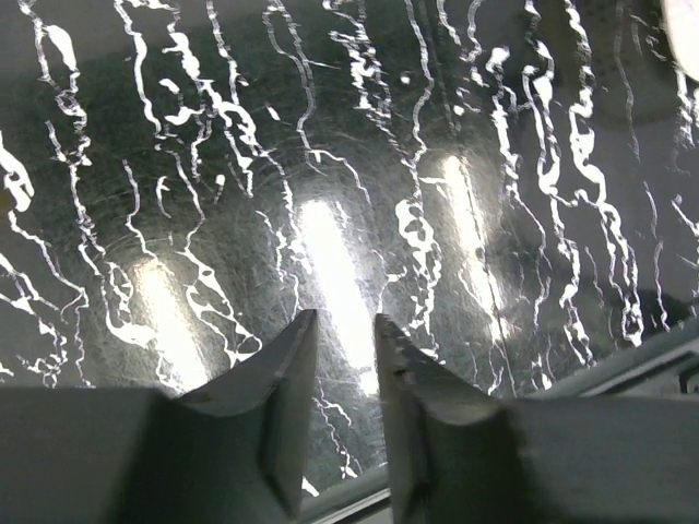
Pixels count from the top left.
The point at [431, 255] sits 34.2cm from the camera.
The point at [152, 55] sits 27.4cm from the camera.
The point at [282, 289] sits 31.5cm from the camera.
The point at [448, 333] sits 35.5cm from the camera.
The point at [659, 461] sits 3.1cm from the camera.
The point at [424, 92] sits 32.3cm from the camera.
